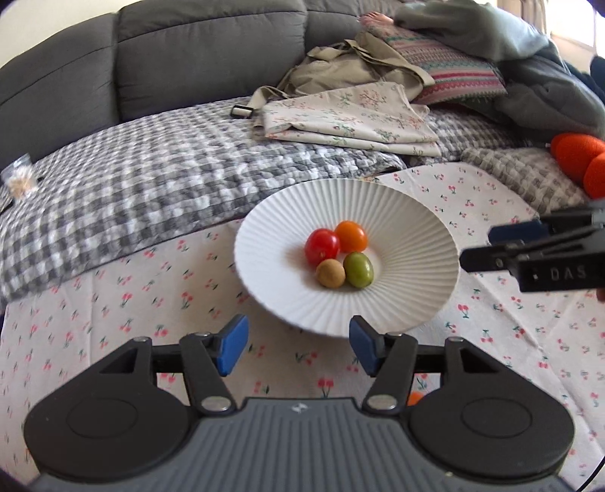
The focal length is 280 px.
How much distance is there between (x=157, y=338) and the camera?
0.226 metres

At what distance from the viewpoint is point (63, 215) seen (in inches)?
10.91

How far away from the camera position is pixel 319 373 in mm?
205

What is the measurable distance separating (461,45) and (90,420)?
83.0 centimetres

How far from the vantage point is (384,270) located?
272mm

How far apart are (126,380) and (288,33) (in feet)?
2.928

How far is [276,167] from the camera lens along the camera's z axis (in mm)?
362

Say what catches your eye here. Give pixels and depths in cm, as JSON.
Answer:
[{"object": "white plate", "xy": [412, 242], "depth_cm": 27.8}]

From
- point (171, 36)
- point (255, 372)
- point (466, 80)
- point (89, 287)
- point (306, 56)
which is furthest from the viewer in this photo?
point (306, 56)

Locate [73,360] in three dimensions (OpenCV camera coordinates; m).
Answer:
(-0.227, 0.107, 0.200)

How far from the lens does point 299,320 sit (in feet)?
0.646

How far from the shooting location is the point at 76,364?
198 millimetres

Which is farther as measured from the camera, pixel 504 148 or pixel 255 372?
pixel 504 148

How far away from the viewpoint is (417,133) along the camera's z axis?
0.430 metres

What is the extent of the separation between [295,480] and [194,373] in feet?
0.148

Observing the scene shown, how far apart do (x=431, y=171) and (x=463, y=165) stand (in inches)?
3.04

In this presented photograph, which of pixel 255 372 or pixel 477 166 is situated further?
pixel 477 166

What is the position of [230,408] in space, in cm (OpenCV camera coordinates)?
(-1.7, 3.7, 5.9)
